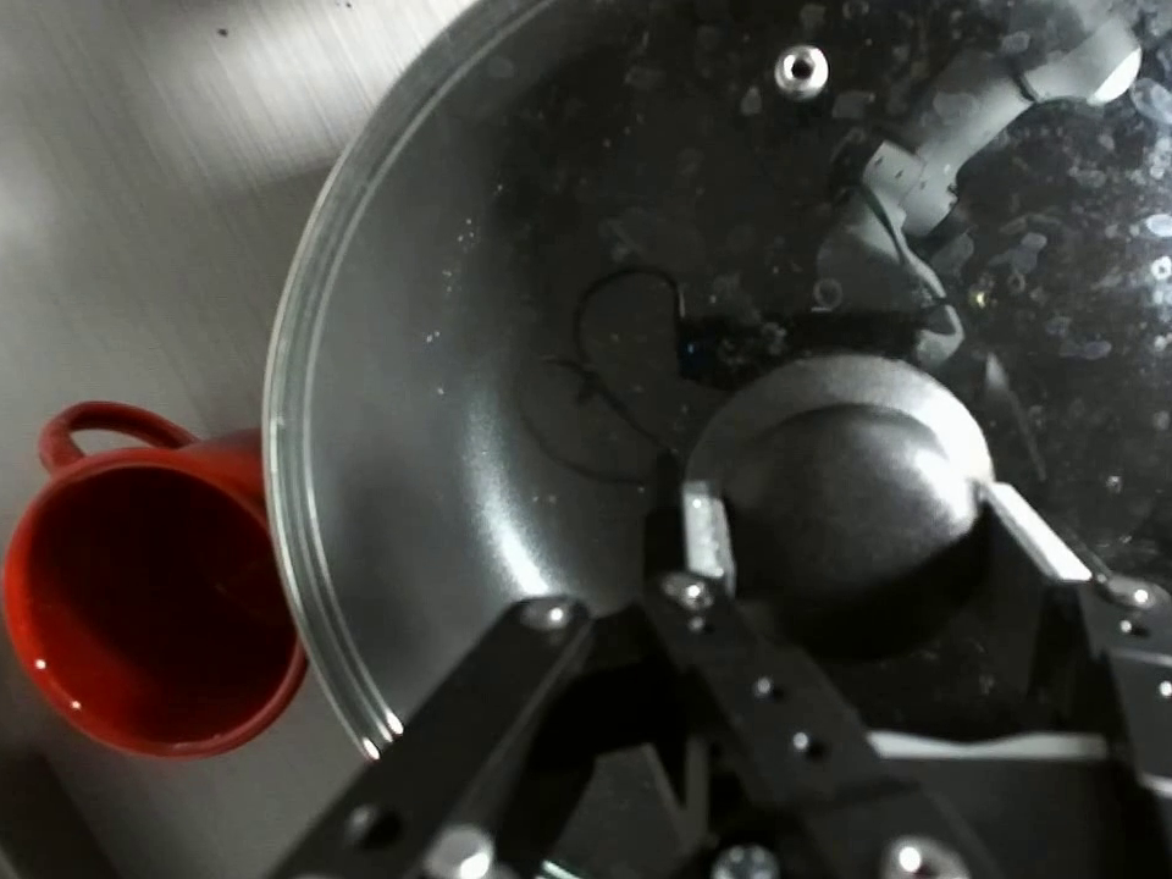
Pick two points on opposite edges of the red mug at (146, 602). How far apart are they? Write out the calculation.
Actual size: about 11.8 cm
Edges: (105, 403), (179, 758)
Size in pixels = sqrt((179 - 105)^2 + (758 - 403)^2) = 363 px
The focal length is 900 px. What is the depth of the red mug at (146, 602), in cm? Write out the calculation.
Depth = focal length * actual size / size in pixels = 900 * 11.8 / 363 = 29.3 cm
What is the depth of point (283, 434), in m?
0.192
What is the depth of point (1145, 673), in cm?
10.0
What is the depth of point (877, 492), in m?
0.154
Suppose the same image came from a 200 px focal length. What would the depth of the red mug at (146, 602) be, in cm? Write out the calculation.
Depth = focal length * actual size / size in pixels = 200 * 11.8 / 363 = 6.5 cm
